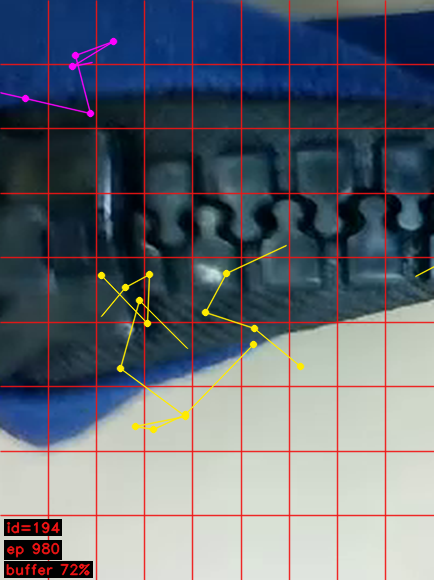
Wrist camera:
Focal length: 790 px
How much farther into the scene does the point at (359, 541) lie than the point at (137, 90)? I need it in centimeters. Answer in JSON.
{"result_cm": 20.2}
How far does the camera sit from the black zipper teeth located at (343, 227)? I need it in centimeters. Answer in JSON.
{"result_cm": 7.6}
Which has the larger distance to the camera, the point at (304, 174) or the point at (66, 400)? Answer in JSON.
{"result": "point at (66, 400)"}
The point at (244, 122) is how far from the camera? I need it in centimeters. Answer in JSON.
{"result_cm": 7.6}
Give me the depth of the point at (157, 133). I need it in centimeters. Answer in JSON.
{"result_cm": 7.7}
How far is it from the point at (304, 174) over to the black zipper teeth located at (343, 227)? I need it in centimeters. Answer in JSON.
{"result_cm": 0.6}
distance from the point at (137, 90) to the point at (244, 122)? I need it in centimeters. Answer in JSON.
{"result_cm": 1.4}
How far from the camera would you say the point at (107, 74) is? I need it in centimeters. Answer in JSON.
{"result_cm": 8.5}
